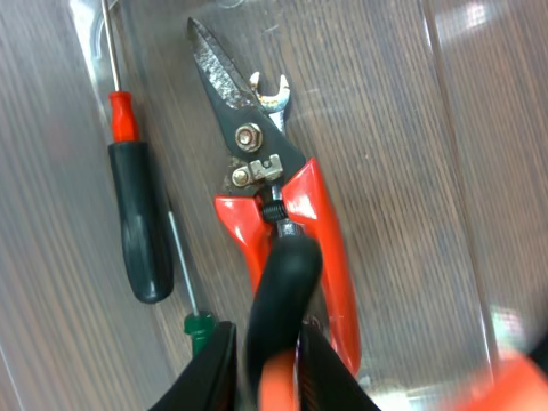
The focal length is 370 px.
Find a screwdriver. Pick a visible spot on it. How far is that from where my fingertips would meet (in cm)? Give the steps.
Where the fingertips would meet: pixel (266, 340), depth ≈ 9.5 cm
Screwdriver: pixel (147, 257), depth ≈ 17.3 cm
Ahead = object depth - fingertip depth = 17.3 - 9.5 = 7.8 cm
Right of the fingertips ≈ -5.5 cm
Down from the fingertips ≈ -1.0 cm
Straight-line distance = √(ahead² + right² + down²) = √(7.8² + (-5.5)² + (-1.0)²) = 9.6 cm
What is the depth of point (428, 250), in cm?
17.9
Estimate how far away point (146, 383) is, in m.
0.204
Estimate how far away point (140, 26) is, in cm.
17.8
